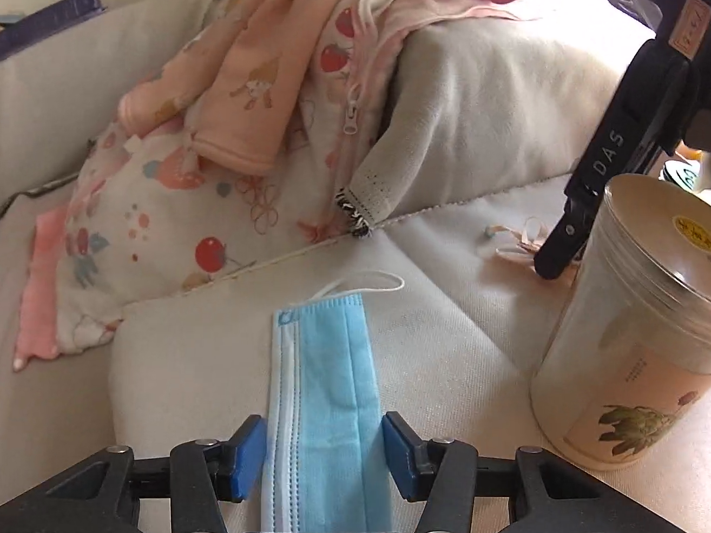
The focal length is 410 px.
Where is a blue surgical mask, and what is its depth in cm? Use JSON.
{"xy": [327, 402], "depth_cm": 16.3}
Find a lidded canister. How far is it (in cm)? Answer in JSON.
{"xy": [644, 321], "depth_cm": 8.8}
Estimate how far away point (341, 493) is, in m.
0.14
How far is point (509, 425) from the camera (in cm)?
16.0
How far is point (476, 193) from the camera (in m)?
0.27
